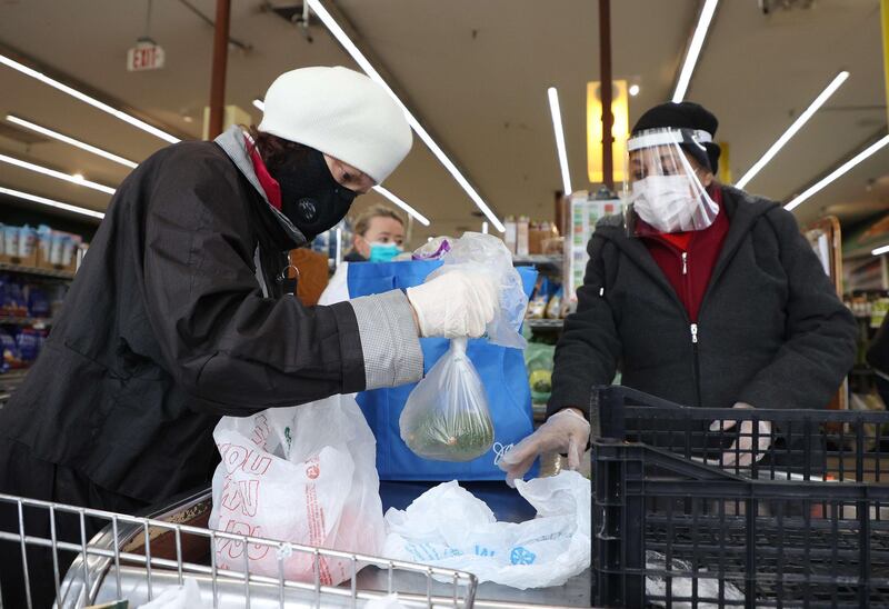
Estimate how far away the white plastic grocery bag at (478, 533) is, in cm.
102.8
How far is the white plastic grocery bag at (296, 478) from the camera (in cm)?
91.5
